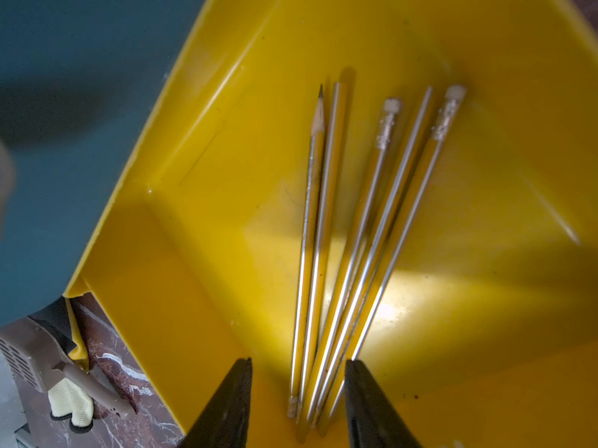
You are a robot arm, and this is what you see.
The horizontal and vertical correction to target the yellow drawer seen at (219, 232) is 51 mm left and 12 mm up.
The forward offset of the yellow drawer seen at (219, 232) from the gripper's fingertips along the gripper's axis is 79 mm.
